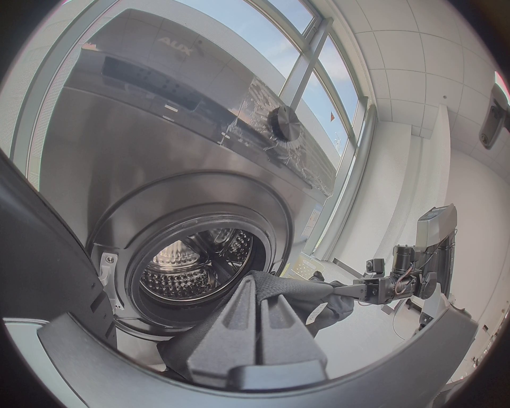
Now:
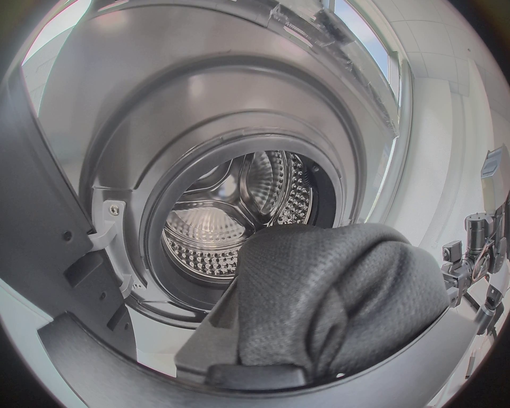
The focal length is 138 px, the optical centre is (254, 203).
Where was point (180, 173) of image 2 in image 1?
[156, 242]
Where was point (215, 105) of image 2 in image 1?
[181, 203]
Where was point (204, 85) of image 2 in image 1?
[174, 189]
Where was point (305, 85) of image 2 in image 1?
[247, 182]
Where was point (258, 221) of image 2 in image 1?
[211, 249]
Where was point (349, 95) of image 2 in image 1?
[283, 181]
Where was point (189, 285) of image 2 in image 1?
[152, 306]
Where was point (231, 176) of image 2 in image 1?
hidden
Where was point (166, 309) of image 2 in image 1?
[132, 323]
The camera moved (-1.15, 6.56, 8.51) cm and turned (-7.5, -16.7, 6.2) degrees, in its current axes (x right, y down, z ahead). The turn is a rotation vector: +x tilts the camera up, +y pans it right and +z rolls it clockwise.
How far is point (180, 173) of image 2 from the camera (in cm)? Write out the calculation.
Match in image 1: (156, 242)
Lens distortion: too large to triangulate
Depth by eye ≈ 10.7 cm
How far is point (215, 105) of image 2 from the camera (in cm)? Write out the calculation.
Match in image 1: (181, 203)
Lens distortion: too large to triangulate
Depth by eye ≈ 9.8 cm
